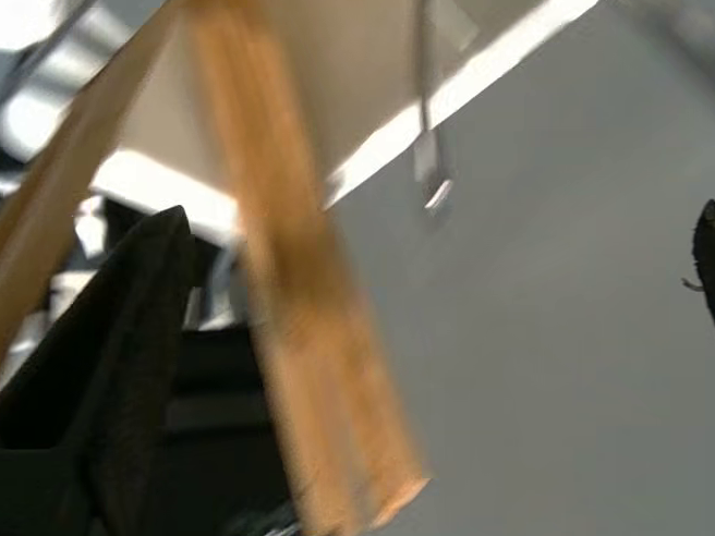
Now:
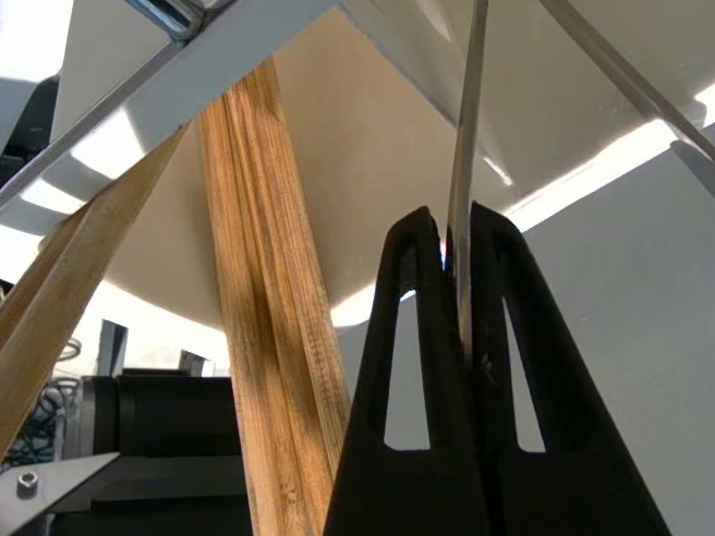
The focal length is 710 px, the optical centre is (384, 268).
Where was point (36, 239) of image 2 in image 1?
[56, 111]
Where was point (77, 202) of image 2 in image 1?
[92, 71]
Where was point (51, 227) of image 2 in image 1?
[70, 97]
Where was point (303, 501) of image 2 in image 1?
[317, 323]
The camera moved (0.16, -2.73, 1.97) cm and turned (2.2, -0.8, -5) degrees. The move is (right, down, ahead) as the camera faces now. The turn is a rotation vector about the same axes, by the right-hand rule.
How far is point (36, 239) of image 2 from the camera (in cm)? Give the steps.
In image 1: (56, 111)
Lens distortion: small
Corrected for the turn = (56, 111) rotated by (-2.2, 0.8, 5) degrees = (84, 113)
Shift in y = 113 − 239 = -126 px
Pixels from centre = 113 − 268 = -155 px
Depth = (focal length × move down − pixels from centre × move ahead) ÷ shift = (710 × (-2.73) − (-155) × 1.97) ÷ (-126) = (-1938.3 − (-305.35)) ÷ (-126) = -1632.95 ÷ (-126) = 13.0 cm
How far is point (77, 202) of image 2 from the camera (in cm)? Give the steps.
In image 1: (92, 71)
Lens distortion: small
Corrected for the turn = (92, 71) rotated by (-2.2, 0.8, 5) degrees = (123, 77)
Shift in y = 77 − 202 = -125 px
Pixels from centre = 77 − 268 = -191 px
Depth = (focal length × move down − pixels from centre × move ahead) ÷ shift = (710 × (-2.73) − (-191) × 1.97) ÷ (-125) = (-1938.3 − (-376.27)) ÷ (-125) = -1562.03 ÷ (-125) = 12.5 cm
